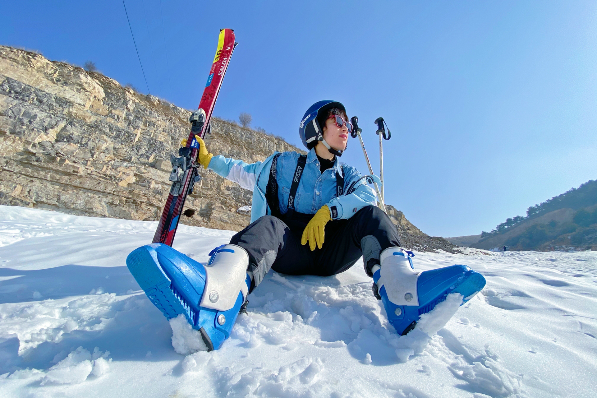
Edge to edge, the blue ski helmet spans 1 foot.
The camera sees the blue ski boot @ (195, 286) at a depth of 2 feet.
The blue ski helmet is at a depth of 5 feet.
